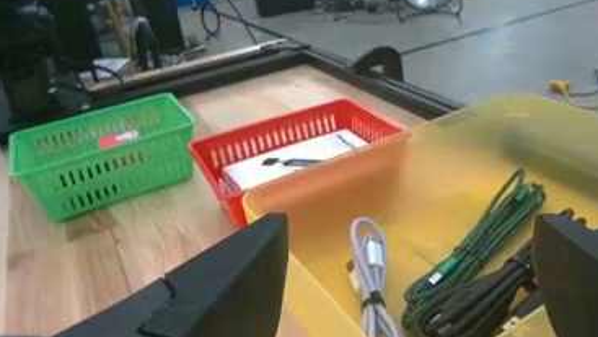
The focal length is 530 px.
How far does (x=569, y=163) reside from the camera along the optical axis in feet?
1.284

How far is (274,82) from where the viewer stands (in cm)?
75.0

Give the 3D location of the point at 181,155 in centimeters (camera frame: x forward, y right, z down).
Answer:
(50.4, -10.6, -1.3)

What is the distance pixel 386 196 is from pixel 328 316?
0.150m

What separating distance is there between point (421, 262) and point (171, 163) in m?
0.255

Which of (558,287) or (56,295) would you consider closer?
(558,287)

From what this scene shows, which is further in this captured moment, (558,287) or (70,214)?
(70,214)

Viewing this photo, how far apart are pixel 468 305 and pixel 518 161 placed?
19.9 cm

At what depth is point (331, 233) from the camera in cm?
39.1

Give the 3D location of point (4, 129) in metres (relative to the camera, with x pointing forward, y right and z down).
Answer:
(0.652, -0.337, -0.046)

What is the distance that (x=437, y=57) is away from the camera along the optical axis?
10.675ft

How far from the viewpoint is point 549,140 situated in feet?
1.319

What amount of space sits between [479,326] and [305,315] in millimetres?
101

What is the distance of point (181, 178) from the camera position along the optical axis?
1.696 ft

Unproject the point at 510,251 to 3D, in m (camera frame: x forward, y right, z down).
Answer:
(0.348, 0.144, 0.057)

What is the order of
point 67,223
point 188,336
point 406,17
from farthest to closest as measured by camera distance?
point 406,17 > point 67,223 > point 188,336

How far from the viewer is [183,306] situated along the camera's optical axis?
0.226ft

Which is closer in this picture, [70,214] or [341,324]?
[341,324]

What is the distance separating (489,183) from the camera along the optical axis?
1.406ft

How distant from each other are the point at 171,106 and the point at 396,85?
0.258 meters

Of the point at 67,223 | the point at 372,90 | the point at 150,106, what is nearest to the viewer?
the point at 67,223

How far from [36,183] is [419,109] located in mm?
370

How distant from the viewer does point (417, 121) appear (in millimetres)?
560
